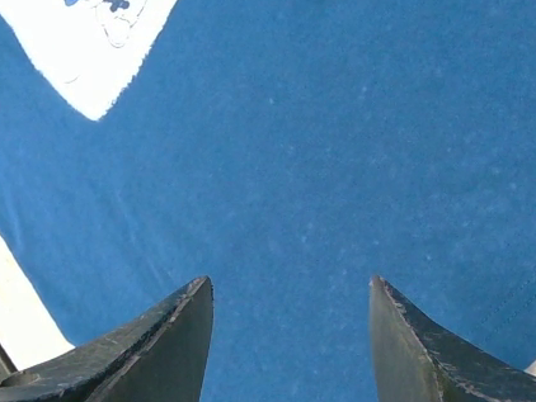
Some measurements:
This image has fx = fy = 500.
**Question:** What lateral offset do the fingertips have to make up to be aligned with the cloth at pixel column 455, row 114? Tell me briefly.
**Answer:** Approximately 0.071 m right.

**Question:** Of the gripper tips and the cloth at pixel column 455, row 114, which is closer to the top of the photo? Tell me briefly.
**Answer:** The cloth at pixel column 455, row 114 is closer to the top edge than the gripper tips.

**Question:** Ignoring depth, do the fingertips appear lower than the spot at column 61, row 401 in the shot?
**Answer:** No.

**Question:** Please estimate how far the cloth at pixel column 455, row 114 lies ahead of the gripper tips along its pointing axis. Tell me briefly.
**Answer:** 0.100 m from the fingertips.

